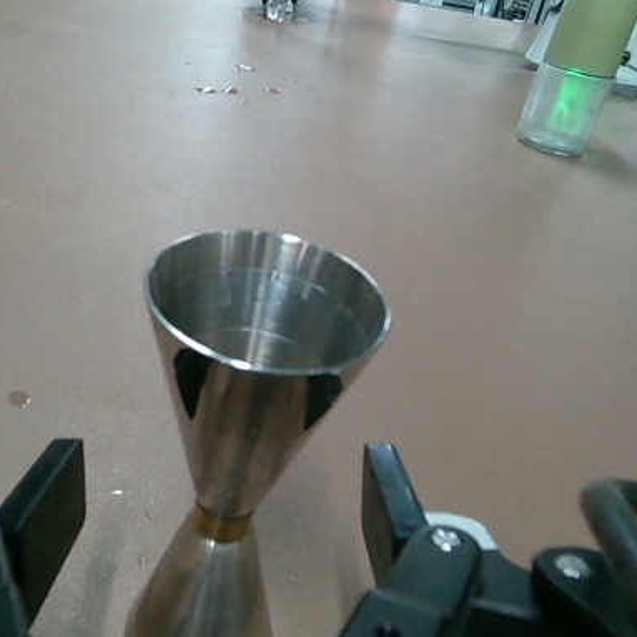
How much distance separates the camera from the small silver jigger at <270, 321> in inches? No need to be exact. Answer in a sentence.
It's 6 inches away.

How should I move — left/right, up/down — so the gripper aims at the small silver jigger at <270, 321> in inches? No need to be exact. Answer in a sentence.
Slide 0 inches to the right and 2 inches up.

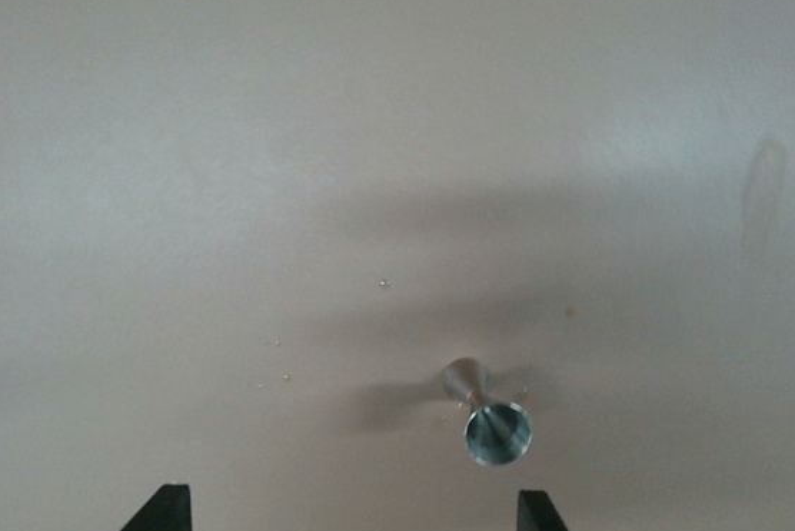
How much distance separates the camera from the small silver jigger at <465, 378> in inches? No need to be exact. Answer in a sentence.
It's 20 inches away.

